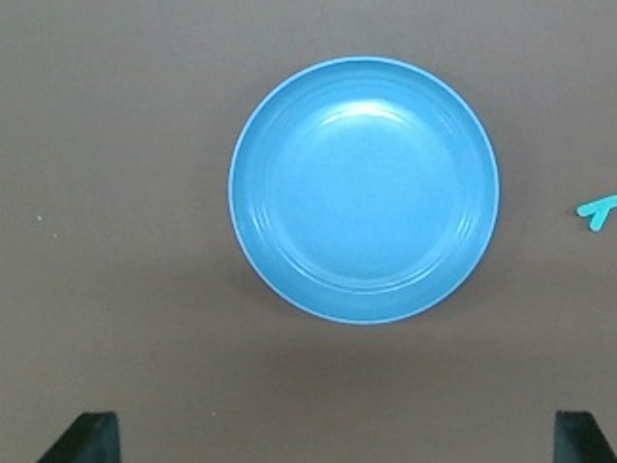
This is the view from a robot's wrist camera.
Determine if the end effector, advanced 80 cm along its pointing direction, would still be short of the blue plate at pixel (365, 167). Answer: No.
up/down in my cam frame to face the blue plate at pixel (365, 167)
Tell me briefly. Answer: Up from the camera's view.
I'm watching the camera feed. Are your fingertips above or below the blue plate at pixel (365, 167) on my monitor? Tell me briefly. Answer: The fingertips appear below the blue plate at pixel (365, 167) in the image.
